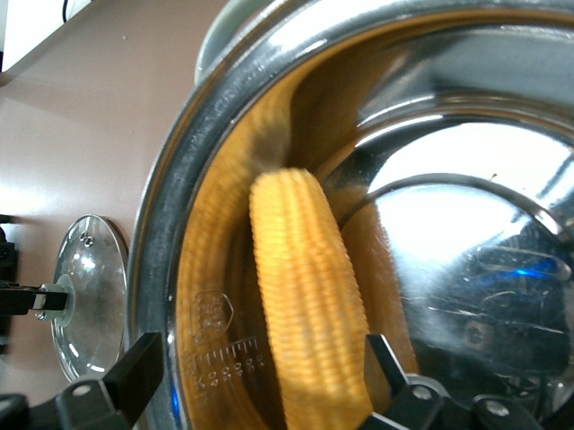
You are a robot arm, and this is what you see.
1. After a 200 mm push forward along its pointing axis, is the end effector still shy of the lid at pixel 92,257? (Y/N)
Y
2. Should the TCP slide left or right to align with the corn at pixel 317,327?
Pretty sure it's right.
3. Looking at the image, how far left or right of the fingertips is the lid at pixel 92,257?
Should be 0.257 m left.
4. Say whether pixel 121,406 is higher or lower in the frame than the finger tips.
Pixel 121,406 is lower in the frame.
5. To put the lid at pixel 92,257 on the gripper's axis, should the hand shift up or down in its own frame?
It's down in the gripper's frame.
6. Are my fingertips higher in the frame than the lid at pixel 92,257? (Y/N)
N.
